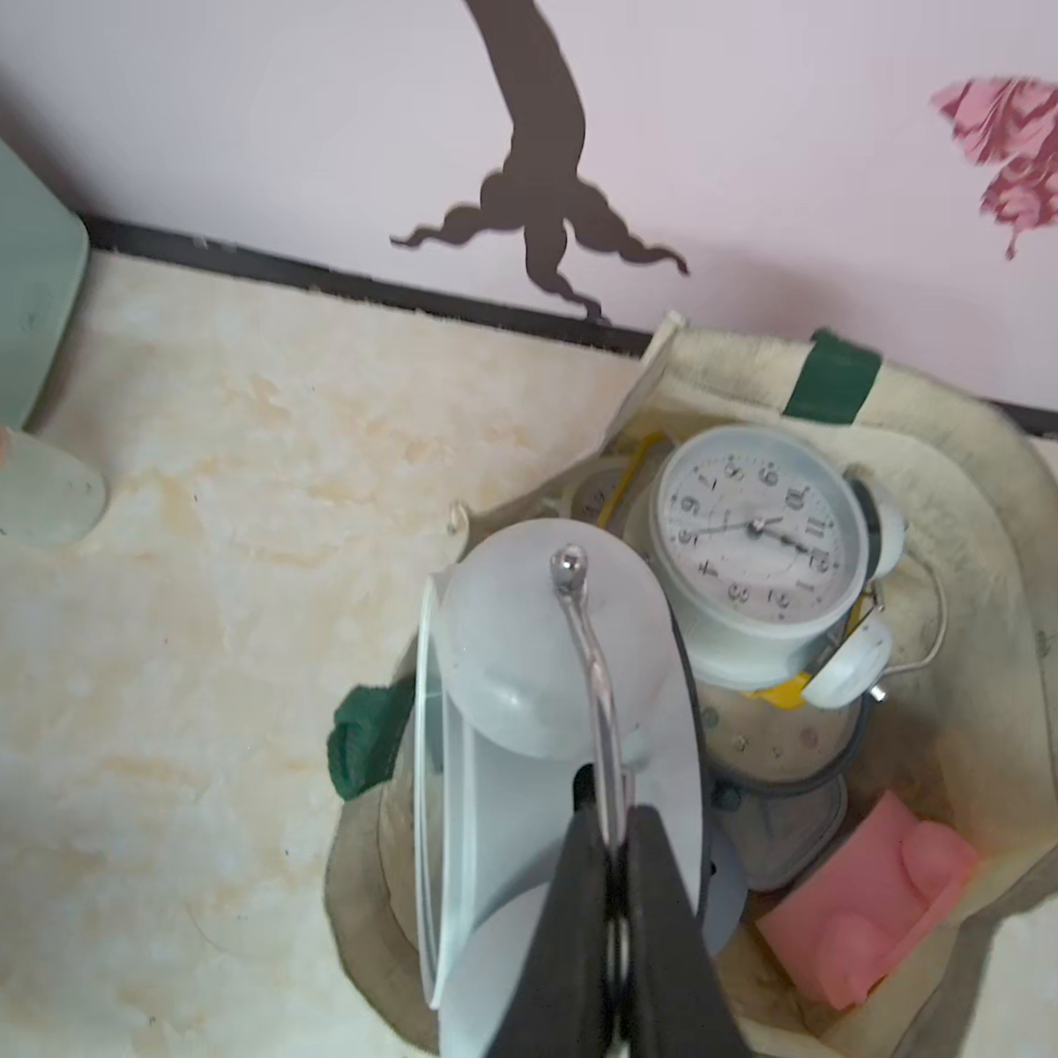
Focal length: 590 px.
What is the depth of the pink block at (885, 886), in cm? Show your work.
Actual span ≈ 11.4 cm
Endpoints: (792, 980), (946, 826)
Apparent span = √((946 - 792)² + (980 - 826)²) = 218 px
Depth = focal length · actual span / apparent span = 590 · 11.4 / 218 = 30.9 cm
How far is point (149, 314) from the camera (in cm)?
49.4
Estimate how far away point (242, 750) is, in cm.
38.7
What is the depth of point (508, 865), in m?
0.121
